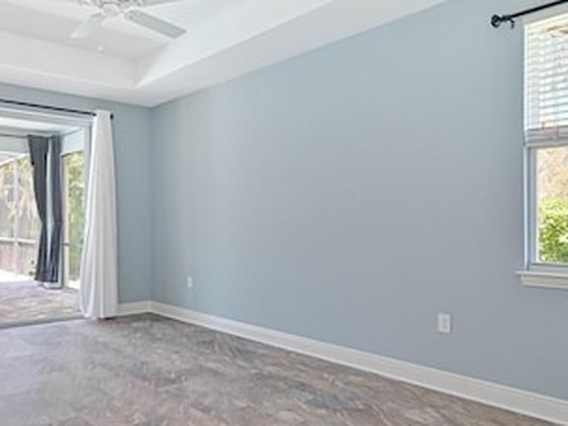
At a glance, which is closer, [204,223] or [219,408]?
[219,408]

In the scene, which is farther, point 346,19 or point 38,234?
point 38,234

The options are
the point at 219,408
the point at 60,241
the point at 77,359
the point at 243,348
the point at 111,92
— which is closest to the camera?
the point at 219,408

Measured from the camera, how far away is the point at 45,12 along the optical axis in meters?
3.77

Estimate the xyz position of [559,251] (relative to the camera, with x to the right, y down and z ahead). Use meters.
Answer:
(1.53, 0.23, 3.19)

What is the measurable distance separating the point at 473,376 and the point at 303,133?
2.23 m

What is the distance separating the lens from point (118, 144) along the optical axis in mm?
5595

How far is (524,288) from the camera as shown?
10.6 ft

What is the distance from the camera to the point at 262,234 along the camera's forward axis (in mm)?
4634

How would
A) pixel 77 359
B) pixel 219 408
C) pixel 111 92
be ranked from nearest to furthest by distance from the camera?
pixel 219 408 → pixel 77 359 → pixel 111 92

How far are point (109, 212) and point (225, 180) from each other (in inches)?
56.6

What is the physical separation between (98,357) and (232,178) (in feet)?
7.13

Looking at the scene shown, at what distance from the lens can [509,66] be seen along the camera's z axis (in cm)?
332

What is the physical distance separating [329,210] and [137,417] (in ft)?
7.36

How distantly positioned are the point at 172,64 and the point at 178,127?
1055 millimetres

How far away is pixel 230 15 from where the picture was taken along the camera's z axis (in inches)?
161

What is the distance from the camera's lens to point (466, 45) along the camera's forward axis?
3481 mm

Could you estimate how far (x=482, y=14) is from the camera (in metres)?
3.41

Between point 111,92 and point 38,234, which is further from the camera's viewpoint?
point 38,234

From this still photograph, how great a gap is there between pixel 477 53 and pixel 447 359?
1.99m

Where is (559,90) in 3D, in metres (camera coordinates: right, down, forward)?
(1.50, -0.69, 3.18)

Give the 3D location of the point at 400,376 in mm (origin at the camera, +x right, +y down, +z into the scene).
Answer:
(780, 1175, 3658)

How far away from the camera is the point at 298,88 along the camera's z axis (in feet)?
14.3
